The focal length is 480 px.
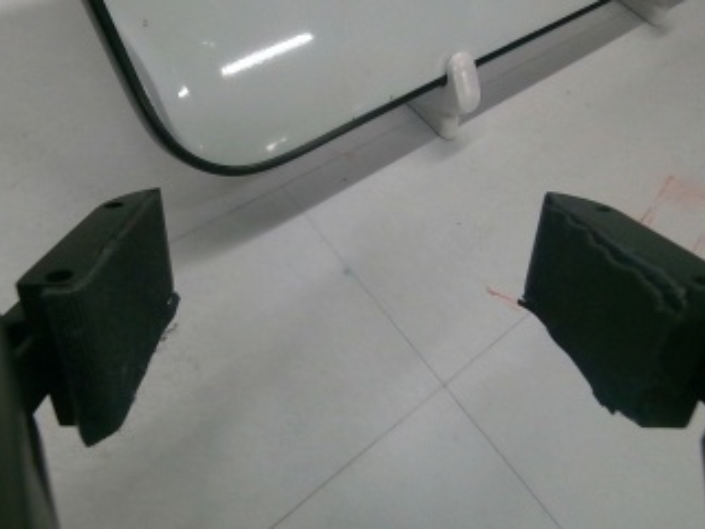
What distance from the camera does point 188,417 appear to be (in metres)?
0.137

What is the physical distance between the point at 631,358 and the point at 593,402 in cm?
9.5

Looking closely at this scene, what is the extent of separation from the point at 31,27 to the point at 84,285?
0.192 metres

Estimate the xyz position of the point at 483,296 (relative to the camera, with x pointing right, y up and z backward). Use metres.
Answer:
(0.047, -0.012, -0.176)

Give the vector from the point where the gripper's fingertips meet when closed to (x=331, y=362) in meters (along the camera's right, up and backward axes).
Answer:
(-0.005, -0.036, -0.045)

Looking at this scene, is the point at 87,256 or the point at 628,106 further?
the point at 628,106

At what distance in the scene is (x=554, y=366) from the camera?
16.8 cm

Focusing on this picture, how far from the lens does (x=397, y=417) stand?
0.488ft

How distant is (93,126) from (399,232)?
0.410 feet

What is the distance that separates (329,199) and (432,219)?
4.1 cm

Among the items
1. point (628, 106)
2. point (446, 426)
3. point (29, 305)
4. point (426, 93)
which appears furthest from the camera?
point (628, 106)

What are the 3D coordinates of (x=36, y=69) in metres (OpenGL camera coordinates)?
(-0.129, 0.080, -0.186)

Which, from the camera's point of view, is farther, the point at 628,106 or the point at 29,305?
the point at 628,106

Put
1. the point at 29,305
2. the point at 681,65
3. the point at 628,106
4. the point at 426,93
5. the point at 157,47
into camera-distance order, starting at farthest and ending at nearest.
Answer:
1. the point at 681,65
2. the point at 628,106
3. the point at 426,93
4. the point at 157,47
5. the point at 29,305

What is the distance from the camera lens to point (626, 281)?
8.1cm

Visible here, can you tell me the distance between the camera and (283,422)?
14.2 cm

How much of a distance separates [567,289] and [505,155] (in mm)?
129

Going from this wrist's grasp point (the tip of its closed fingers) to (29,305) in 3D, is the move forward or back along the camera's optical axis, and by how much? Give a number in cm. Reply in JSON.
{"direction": "back", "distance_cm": 4.0}

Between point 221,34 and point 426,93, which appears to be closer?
point 221,34

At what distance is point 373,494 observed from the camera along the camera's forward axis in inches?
5.39

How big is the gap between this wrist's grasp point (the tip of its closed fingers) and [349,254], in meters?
0.066

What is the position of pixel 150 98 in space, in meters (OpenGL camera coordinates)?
(-0.055, 0.045, -0.126)

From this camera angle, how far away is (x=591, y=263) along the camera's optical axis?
0.292ft

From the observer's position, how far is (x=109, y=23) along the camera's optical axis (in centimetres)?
11.6

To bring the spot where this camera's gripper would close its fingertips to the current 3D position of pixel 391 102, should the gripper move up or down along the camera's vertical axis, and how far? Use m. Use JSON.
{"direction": "up", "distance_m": 0.054}

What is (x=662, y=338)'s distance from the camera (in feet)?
0.247

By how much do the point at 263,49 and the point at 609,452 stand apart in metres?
0.166
